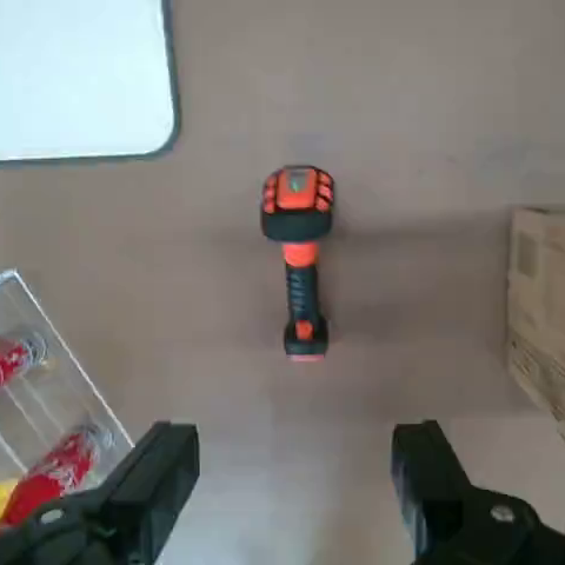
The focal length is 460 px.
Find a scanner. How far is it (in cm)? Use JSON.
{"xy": [296, 258], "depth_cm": 44.2}
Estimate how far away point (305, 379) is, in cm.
56.3
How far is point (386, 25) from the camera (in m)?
0.462
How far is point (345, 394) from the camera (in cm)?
56.7
